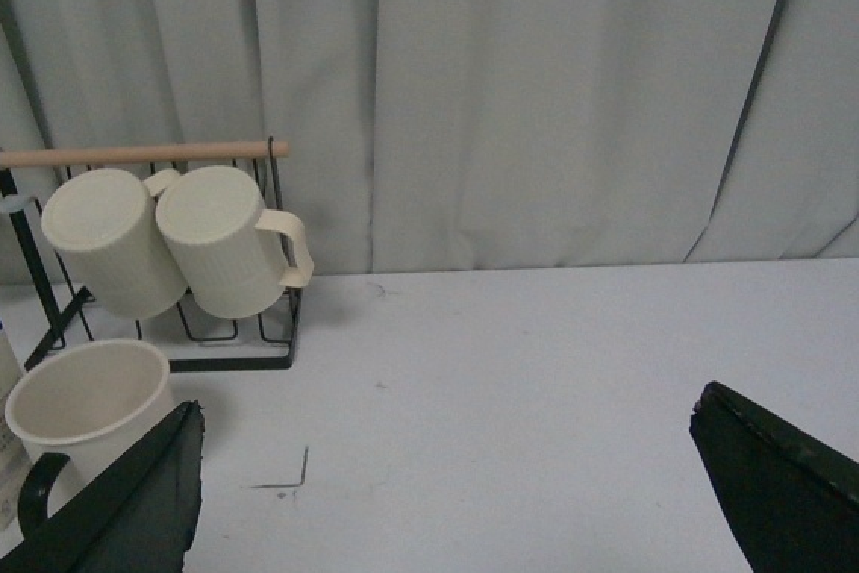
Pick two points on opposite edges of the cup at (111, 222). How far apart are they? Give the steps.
True size ≈ 11.4 cm
Endpoints: (108, 168), (118, 315)
Apparent size = √((118 − 108)² + (315 − 168)²) = 147 px
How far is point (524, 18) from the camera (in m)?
0.486
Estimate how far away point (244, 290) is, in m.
0.456
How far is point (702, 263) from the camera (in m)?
0.652
